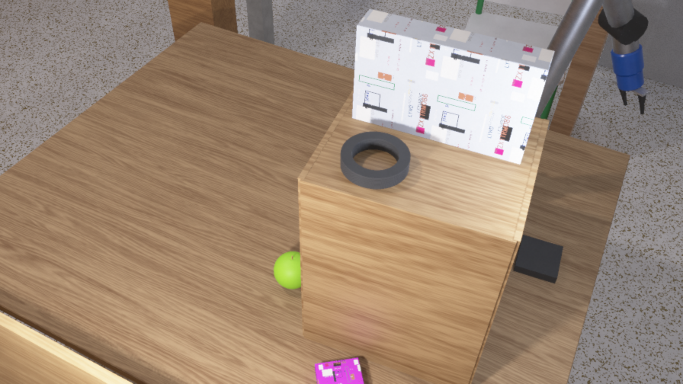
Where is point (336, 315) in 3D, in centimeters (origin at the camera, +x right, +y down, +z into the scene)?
(-1.0, 23.6, 122.4)

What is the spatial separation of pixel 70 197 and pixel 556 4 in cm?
207.5

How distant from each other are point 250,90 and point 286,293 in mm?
763

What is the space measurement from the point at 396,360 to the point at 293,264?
296 millimetres

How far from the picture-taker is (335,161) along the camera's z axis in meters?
1.037

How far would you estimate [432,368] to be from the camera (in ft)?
4.024

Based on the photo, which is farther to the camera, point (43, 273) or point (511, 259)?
point (43, 273)

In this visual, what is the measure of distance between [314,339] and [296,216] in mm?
357

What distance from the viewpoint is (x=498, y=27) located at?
2730mm

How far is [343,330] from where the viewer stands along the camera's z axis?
1.251 m

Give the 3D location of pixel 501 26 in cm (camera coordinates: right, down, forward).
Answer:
(68.7, -71.3, 273.9)

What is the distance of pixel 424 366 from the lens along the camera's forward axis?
123.1 cm

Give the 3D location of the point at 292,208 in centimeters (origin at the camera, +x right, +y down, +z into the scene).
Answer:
(-12.2, 4.1, 158.6)

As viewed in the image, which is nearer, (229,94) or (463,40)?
(463,40)

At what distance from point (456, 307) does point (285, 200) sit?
651mm

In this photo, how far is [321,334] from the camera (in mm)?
1291

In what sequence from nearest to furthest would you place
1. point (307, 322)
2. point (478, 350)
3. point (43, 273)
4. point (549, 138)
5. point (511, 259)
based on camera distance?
point (511, 259) → point (478, 350) → point (307, 322) → point (43, 273) → point (549, 138)

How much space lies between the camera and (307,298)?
1.221 meters

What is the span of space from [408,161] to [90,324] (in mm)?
784

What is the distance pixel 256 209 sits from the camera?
1.581 meters

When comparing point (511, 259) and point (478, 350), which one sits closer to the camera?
point (511, 259)

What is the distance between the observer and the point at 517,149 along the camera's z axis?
3.361 ft

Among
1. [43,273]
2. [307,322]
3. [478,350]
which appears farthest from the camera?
[43,273]
